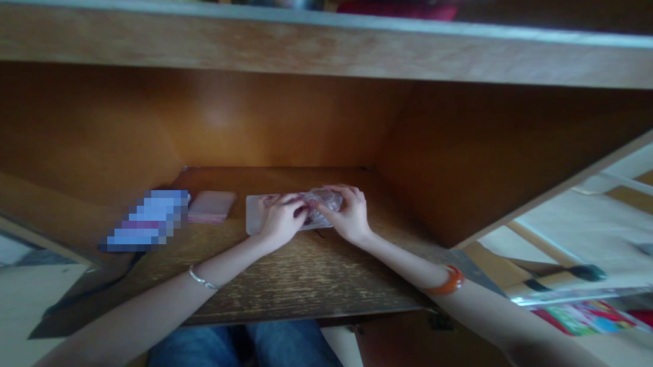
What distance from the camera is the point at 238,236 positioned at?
31.8cm

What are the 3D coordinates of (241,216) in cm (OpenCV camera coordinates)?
(-17.2, 8.9, 36.4)

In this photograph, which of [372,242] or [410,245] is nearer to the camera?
[372,242]

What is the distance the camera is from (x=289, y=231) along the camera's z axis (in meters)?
0.30

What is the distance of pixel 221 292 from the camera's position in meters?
0.24

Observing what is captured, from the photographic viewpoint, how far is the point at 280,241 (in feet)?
0.94

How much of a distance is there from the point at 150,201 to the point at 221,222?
13.0 centimetres

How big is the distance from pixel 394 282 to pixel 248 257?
0.22 meters

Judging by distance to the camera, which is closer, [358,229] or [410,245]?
[358,229]

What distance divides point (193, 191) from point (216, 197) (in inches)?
2.76

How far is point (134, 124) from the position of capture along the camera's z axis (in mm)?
299

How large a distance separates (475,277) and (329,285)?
22.8cm

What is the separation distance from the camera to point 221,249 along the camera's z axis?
11.35 inches

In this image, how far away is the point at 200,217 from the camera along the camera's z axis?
329mm

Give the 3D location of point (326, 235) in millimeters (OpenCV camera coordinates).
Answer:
(-2, 130, 358)

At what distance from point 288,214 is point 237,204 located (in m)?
0.16

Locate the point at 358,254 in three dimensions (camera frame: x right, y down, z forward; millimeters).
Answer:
(52, 161, 333)

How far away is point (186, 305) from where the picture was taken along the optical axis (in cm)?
19.3

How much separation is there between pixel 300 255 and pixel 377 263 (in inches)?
4.90

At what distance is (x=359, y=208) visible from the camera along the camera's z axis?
320mm
